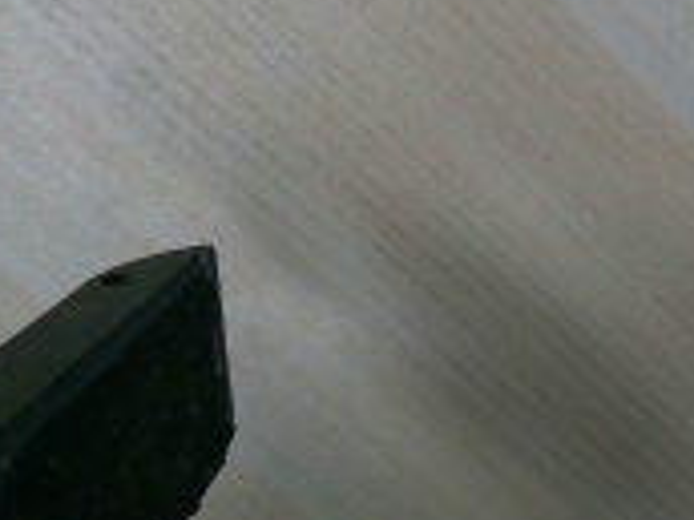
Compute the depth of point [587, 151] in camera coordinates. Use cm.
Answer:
12.2 cm or so.
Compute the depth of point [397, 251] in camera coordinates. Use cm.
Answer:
12.9 cm or so.
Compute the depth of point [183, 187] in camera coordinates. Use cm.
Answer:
13.1 cm or so.
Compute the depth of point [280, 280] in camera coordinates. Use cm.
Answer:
13.2 cm or so.
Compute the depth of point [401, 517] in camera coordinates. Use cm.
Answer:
13.9 cm or so.
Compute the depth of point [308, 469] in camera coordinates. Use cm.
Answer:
13.9 cm or so.
